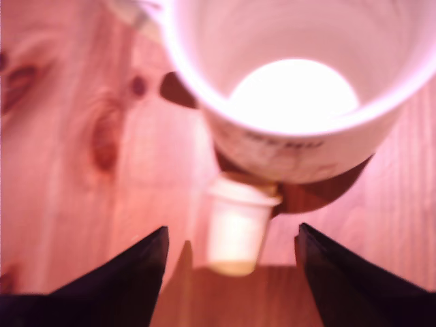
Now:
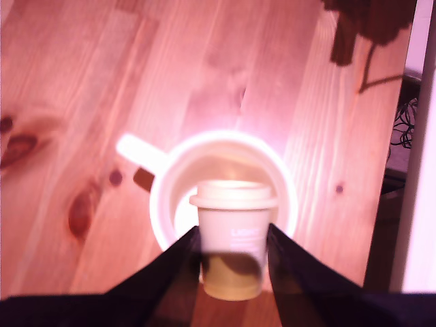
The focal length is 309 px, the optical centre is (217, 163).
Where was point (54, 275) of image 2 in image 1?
[87, 226]
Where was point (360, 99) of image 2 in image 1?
out of view
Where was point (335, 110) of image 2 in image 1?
out of view
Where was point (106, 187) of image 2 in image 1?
[130, 101]
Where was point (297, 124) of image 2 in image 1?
out of view
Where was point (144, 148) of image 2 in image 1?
out of view
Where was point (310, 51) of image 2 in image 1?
out of view
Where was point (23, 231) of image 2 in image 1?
[41, 180]
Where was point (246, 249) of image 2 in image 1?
moved
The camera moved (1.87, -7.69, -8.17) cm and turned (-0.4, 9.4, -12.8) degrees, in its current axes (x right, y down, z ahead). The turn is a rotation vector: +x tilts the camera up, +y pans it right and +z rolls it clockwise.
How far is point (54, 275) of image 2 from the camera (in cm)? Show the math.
Same point in image 1: (87, 226)
Lens distortion: small
With the camera's turn undone = (87, 226) rotated by (0.4, -9.4, 12.8) degrees = (11, 190)
Disparity in y = 190 − 275 = -85 px
Pixels from centre = 190 − 163 = 27 px
Depth = (focal length × move down − pixels from centre × move ahead) ÷ disparity = (309 × (-7.69) − 27 × (-8.17)) ÷ (-85) = (-2376.21 − (-220.59)) ÷ (-85) = -2155.62 ÷ (-85) = 25.4 cm
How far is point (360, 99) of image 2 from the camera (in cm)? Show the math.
Same point in image 1: out of view, so can't triangulate
Depth ≈ 28.0 cm
